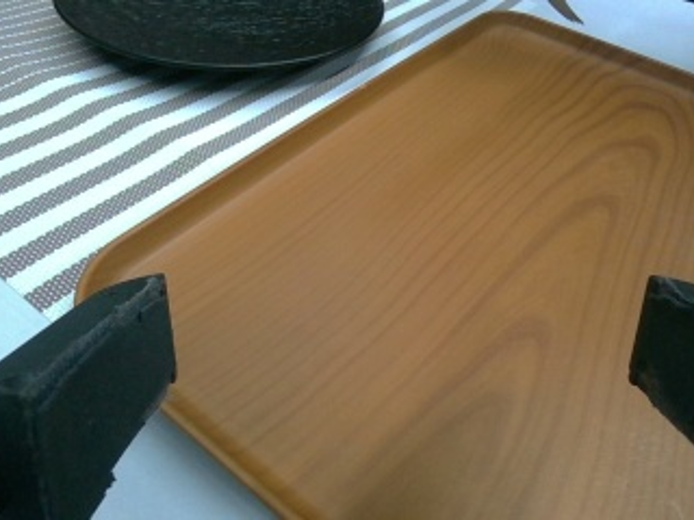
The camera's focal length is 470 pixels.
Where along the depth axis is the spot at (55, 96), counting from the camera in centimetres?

25.7 cm

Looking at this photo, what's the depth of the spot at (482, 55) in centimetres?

33.0 cm

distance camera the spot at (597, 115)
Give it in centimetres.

29.1 cm

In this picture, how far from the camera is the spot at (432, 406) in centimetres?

15.7 cm

